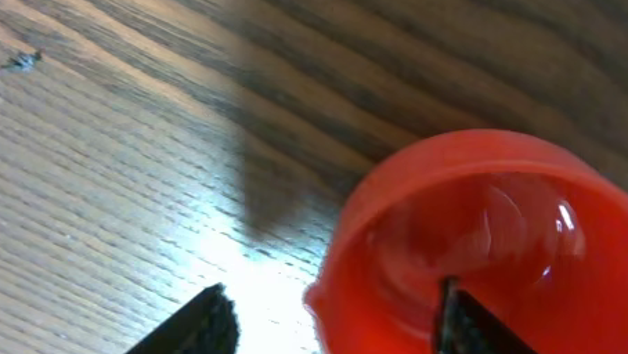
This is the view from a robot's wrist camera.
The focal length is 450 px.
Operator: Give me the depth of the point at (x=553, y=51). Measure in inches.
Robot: approximately 3.8 inches
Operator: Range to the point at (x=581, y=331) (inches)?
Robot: approximately 3.7 inches
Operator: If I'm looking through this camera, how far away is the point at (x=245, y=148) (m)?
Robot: approximately 0.109 metres
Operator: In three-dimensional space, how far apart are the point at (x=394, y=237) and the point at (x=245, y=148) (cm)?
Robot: approximately 4.1 centimetres
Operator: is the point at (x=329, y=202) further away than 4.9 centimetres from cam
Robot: yep
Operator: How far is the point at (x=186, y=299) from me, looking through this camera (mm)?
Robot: approximately 123 millimetres
